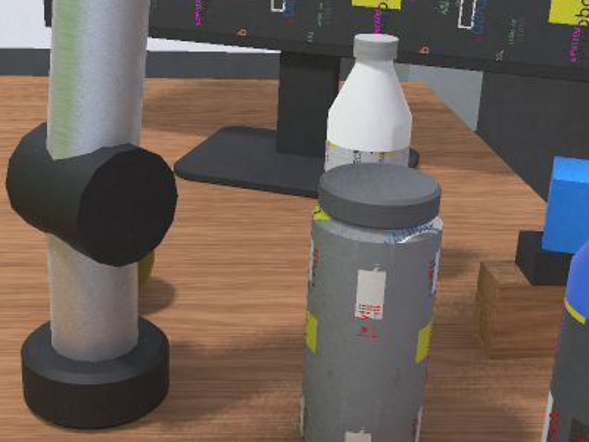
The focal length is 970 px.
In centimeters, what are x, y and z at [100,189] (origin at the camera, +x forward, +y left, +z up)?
(47.9, 9.6, 1.6)

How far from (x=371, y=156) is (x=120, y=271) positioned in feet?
0.730

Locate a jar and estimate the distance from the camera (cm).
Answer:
[370,311], 47.0 cm

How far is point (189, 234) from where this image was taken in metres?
0.793

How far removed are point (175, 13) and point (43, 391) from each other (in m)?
0.518

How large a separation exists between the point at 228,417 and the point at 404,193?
0.174 m

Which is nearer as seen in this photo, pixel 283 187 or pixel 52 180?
pixel 52 180

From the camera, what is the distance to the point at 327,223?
1.544 ft

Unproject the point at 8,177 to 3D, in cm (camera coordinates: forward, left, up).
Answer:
(51.6, 15.4, 2.3)

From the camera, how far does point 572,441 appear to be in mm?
474

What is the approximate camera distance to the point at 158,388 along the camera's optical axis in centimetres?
54.3

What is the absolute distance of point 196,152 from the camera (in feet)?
3.174

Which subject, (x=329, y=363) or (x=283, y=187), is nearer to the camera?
(x=329, y=363)

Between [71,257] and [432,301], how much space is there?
18.8cm

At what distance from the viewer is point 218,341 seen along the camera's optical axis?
24.78 inches

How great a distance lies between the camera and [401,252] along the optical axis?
460mm

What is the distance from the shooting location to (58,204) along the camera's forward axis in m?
0.484
